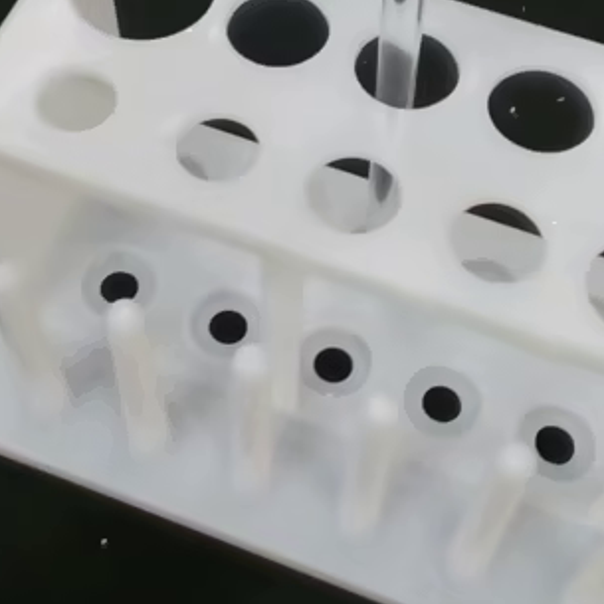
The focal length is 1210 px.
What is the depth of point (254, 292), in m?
0.31
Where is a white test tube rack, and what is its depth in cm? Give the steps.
Pixel: (458, 418)
Endpoints: (372, 597), (543, 30)
Size in the image = √((543 - 372)² + (597 - 30)²) = 592 px
True size ≈ 13.2 cm
Depth = focal length × true size / size in the image = 1210 × 13.2 / 592 = 27.0 cm
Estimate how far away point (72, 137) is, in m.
0.24
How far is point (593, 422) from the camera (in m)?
0.30
